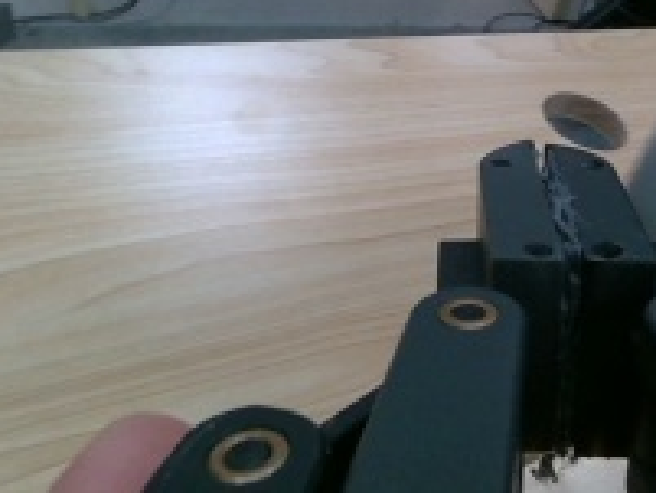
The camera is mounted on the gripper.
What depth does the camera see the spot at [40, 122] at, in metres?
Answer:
It's about 0.300 m away.
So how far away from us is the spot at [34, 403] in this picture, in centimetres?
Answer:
Depth: 22.2 cm.
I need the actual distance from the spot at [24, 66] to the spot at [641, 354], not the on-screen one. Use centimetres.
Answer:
Best guess: 30.7 cm.
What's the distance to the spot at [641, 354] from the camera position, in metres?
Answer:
Depth: 0.073 m.
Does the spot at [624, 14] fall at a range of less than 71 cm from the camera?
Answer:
no
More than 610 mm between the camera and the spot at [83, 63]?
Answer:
no
